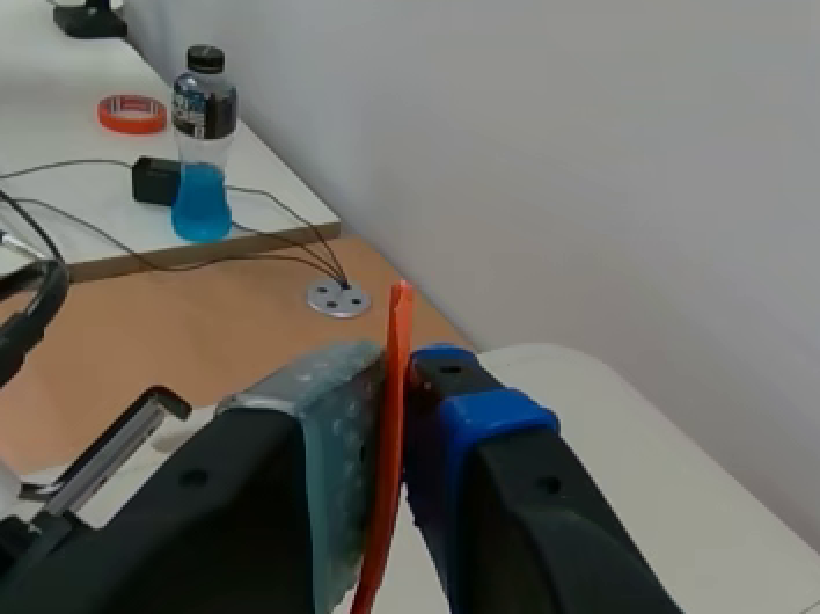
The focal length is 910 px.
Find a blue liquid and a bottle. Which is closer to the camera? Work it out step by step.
Blue liquid: at (202, 214), depth ≈ 107.5 cm
Bottle: at (202, 91), depth ≈ 97.1 cm
Comparison: 97.1 < 107.5
Closer to the camera: bottle
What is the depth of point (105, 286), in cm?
99.0
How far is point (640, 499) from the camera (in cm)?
57.3
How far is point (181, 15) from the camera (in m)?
1.451
